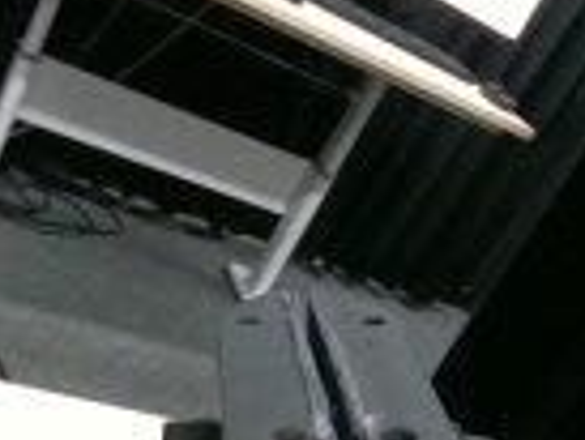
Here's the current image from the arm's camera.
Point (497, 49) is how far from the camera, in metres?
2.42 metres
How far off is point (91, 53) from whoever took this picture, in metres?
2.19 metres
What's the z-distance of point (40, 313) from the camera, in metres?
1.85 metres
